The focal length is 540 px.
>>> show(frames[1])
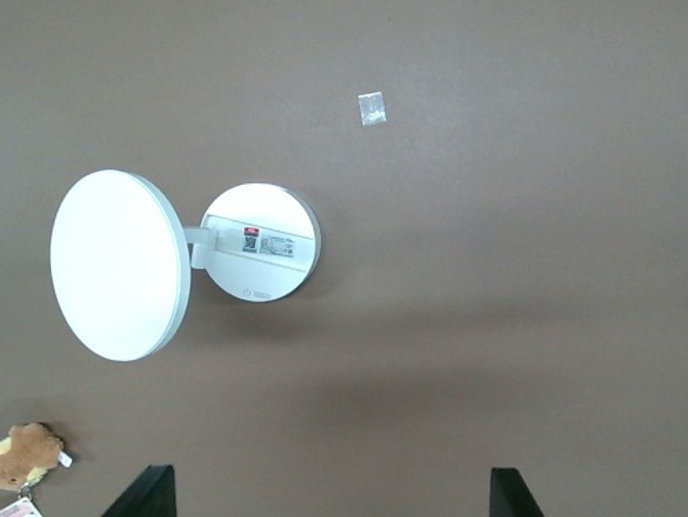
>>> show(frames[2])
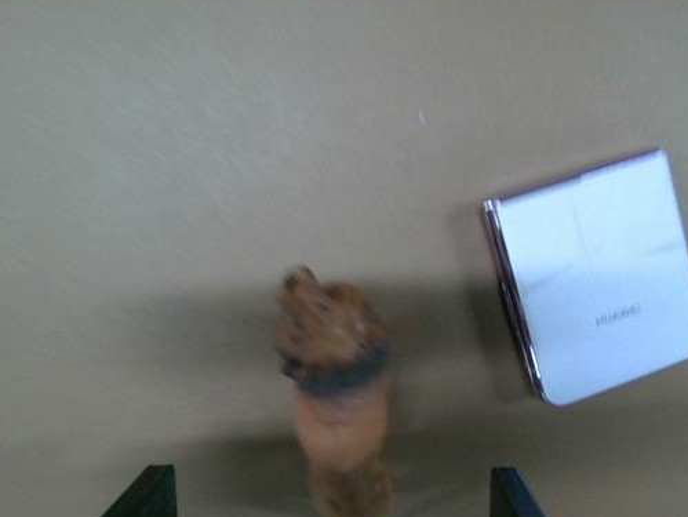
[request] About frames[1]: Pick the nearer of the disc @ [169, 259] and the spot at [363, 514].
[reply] I'd say the disc @ [169, 259].
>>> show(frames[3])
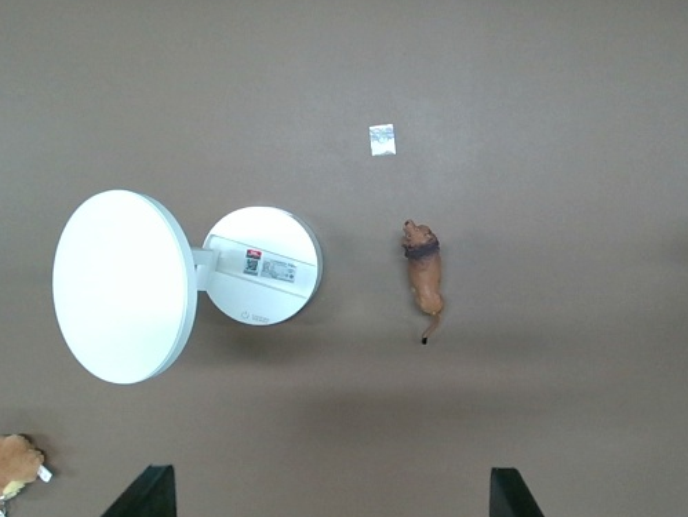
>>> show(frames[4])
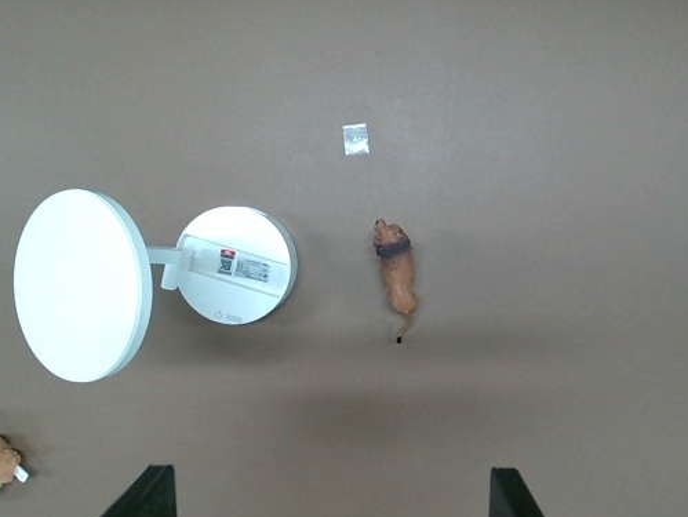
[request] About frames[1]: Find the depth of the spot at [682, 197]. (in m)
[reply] The depth is 0.514m.
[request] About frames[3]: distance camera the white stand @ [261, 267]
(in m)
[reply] 0.532m, roughly.
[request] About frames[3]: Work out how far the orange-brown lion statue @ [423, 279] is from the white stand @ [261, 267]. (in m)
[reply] Estimated: 0.160m.
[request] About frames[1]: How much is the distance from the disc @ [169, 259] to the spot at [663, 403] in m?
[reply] The distance is about 0.513m.
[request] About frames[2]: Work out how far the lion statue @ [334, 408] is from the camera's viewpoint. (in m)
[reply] Depth: 0.166m.
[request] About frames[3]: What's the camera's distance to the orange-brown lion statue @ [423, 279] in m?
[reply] It's about 0.498m away.
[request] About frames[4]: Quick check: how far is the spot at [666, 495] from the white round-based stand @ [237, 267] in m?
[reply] Approximately 0.507m.
